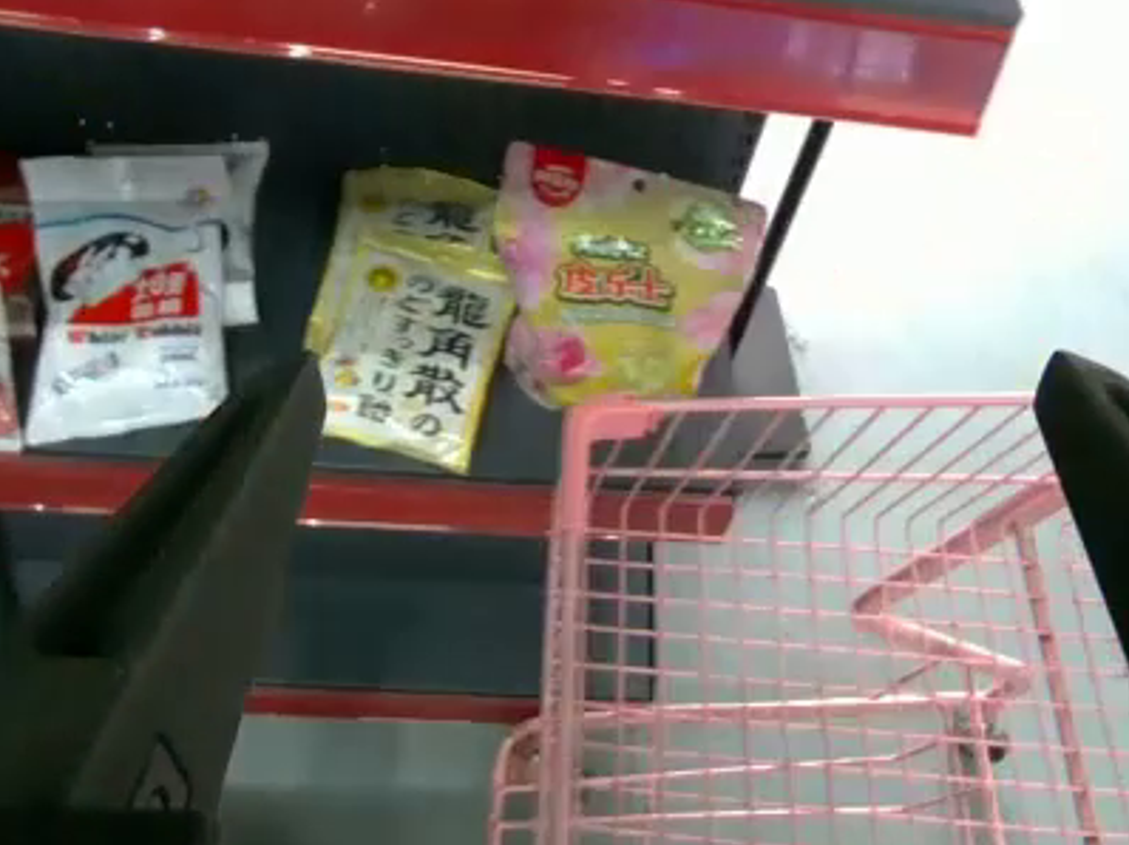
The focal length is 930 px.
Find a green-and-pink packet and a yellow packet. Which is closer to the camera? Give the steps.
Green-and-pink packet: pixel (622, 276), depth ≈ 62.5 cm
Yellow packet: pixel (421, 333), depth ≈ 71.6 cm
Depths: 62.5 < 71.6
Closer to the camera: green-and-pink packet
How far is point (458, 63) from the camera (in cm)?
35.0
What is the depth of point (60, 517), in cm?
104.0
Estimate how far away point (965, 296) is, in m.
1.70
